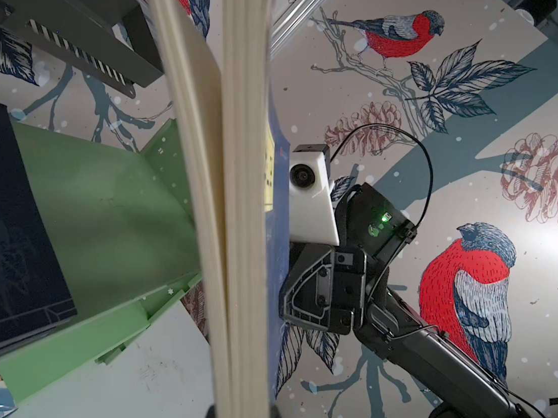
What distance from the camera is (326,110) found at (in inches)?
32.75

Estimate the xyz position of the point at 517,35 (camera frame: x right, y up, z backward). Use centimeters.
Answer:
(45.9, 31.4, -73.8)

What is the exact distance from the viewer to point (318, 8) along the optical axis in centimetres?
85.5

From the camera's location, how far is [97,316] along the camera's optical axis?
23.3 centimetres

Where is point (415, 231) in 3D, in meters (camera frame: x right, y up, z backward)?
(0.139, -0.022, -0.374)

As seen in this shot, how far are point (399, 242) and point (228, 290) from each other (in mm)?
331

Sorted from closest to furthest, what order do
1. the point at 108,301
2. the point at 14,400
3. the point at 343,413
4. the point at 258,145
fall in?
the point at 258,145 < the point at 108,301 < the point at 14,400 < the point at 343,413

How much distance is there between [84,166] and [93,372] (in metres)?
0.342

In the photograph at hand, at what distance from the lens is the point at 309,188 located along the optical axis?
285 millimetres

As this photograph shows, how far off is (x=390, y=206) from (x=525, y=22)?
24.47 inches

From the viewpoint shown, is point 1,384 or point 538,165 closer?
point 1,384

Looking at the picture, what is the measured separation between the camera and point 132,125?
30.06 inches

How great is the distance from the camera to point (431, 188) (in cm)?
76.7

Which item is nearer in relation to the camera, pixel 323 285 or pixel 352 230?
pixel 323 285

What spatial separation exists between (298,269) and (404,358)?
8.72 inches

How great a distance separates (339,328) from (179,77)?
0.861ft

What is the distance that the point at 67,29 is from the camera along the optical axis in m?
0.330

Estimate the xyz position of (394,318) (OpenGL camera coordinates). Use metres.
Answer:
(0.123, -0.113, -0.385)

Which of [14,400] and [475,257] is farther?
[475,257]

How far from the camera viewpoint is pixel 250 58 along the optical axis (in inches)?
2.41

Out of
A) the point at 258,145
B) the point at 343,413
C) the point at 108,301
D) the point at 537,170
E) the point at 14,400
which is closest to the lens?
the point at 258,145

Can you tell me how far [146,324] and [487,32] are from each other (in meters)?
0.831

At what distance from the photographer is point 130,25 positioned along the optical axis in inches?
19.53
